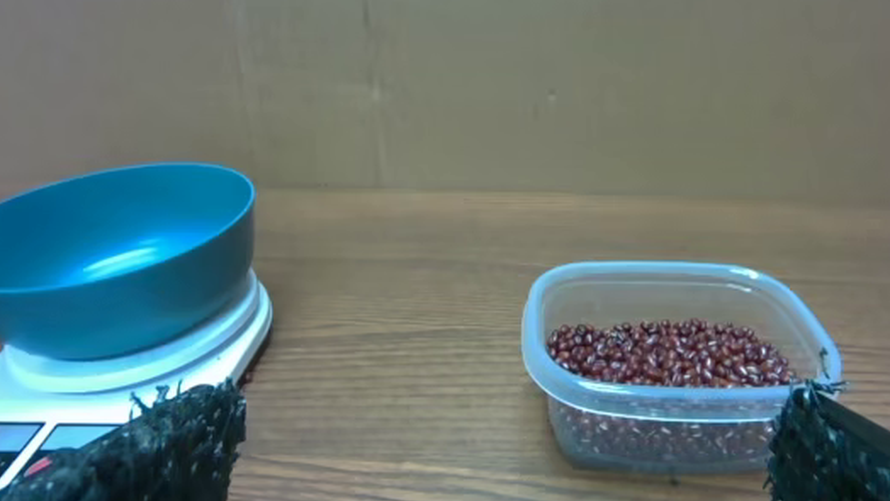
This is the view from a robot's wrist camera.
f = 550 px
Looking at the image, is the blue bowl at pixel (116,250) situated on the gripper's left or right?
Left
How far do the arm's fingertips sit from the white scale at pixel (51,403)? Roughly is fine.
34cm
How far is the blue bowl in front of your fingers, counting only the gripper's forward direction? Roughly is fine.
28cm
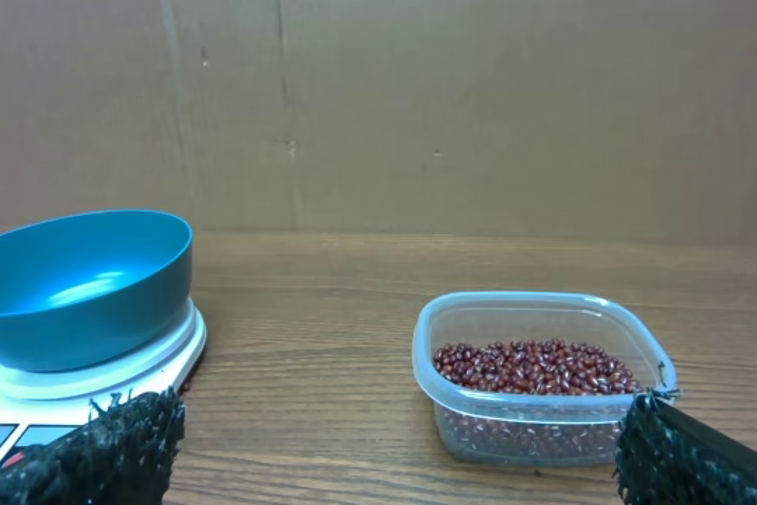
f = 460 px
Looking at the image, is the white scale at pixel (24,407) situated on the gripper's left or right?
Left
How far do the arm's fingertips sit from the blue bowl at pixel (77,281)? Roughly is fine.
43cm
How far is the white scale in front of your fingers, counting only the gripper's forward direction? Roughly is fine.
16cm
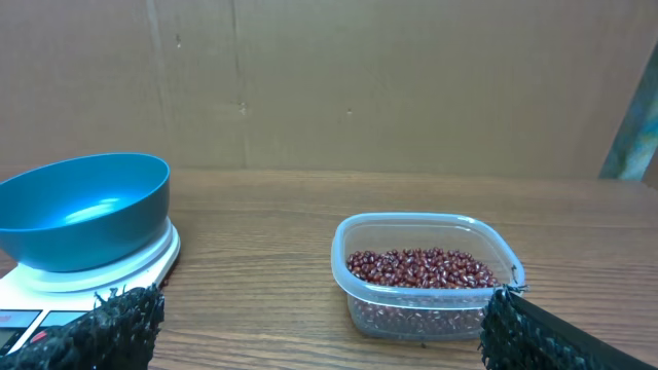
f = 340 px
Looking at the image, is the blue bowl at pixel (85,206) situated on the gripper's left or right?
Left
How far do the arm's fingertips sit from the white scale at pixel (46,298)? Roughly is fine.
34cm
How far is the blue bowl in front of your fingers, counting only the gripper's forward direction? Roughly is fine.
28cm
